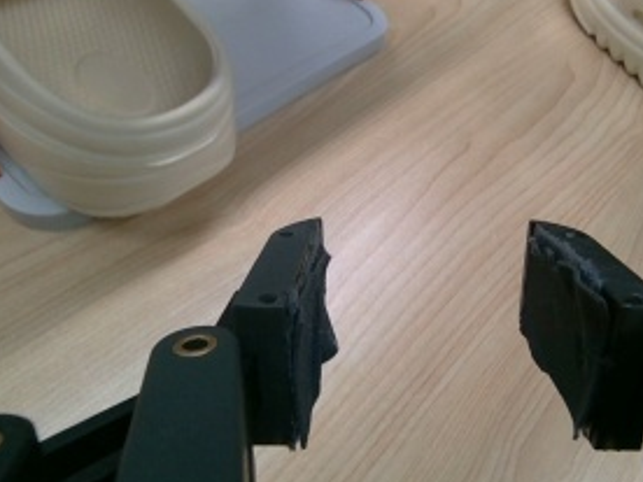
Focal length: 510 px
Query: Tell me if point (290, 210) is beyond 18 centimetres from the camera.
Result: yes
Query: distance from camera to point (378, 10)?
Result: 32.8 centimetres
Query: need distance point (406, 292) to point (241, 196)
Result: 9.2 centimetres
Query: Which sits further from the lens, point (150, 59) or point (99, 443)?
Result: point (150, 59)
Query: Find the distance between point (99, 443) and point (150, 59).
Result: 19.1 centimetres
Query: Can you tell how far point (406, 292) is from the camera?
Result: 23.8 centimetres
